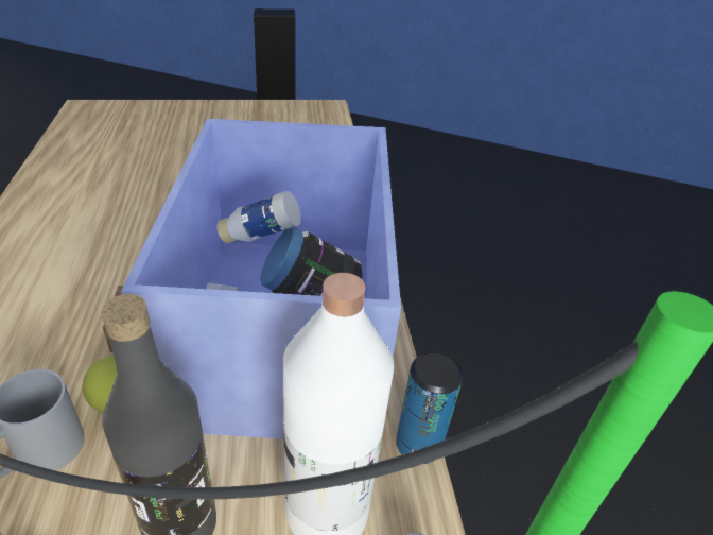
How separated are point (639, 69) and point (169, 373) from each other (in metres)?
2.672

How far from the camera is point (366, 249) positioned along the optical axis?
3.051ft

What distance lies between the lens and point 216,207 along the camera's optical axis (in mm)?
859

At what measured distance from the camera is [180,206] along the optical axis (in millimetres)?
655

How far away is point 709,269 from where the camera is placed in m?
2.208

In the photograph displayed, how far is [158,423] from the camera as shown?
0.415m

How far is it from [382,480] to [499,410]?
1069 millimetres

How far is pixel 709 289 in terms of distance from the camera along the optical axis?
211.1 centimetres

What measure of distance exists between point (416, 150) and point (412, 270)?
3.154ft

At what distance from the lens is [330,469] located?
0.463 metres

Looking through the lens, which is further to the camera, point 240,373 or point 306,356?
point 240,373

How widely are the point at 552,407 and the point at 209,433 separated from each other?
1.678 feet

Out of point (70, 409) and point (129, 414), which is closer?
point (129, 414)

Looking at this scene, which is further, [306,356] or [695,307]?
[306,356]

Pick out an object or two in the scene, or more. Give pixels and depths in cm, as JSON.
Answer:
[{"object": "bottle", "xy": [334, 409], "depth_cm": 41.2}, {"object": "can", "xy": [428, 401], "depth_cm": 56.7}, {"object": "jar", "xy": [303, 263], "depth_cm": 62.7}]

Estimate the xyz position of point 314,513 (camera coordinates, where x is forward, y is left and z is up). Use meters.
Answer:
(0.512, 0.039, -0.226)

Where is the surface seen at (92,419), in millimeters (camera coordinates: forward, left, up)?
(645, 315, -182)

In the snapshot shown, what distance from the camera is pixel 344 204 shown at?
88.2cm
